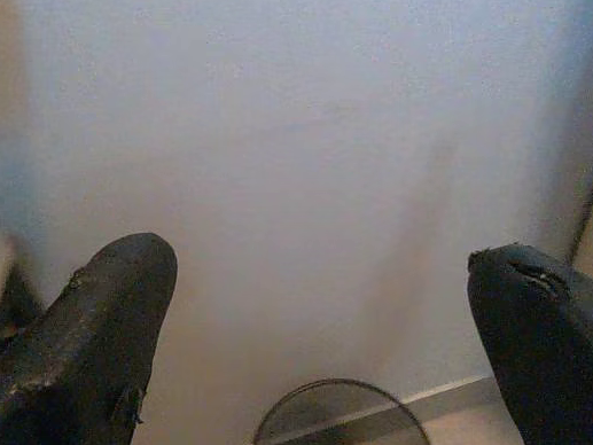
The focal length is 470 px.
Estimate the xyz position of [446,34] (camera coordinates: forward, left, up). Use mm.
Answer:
(449, -143, 179)

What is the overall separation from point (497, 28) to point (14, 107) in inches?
17.52

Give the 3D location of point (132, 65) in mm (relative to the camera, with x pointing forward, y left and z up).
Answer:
(381, 135, 129)

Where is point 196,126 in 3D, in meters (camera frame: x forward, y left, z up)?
(0.431, 0.092, 0.089)

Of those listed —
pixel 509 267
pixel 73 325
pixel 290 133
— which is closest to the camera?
pixel 73 325

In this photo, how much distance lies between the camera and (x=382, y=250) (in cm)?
60.7

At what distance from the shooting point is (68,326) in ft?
0.21

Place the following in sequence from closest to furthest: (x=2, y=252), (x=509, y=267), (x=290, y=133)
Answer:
(x=509, y=267)
(x=2, y=252)
(x=290, y=133)

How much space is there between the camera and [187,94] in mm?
409

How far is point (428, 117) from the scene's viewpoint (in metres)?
0.50

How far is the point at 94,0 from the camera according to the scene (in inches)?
13.48

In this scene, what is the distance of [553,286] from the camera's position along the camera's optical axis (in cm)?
7.7

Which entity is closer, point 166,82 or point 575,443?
point 575,443

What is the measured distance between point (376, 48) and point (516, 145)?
23.2cm

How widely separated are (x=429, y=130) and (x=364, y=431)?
0.55 metres

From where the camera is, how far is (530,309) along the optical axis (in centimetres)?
7.8

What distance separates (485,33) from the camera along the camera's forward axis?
46.0cm

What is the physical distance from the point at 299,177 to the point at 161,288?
16.45 inches

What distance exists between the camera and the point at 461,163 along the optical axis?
551 mm

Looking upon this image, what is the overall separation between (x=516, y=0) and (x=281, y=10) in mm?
232

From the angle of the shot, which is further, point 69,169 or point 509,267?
point 69,169

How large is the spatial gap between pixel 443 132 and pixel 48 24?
391mm
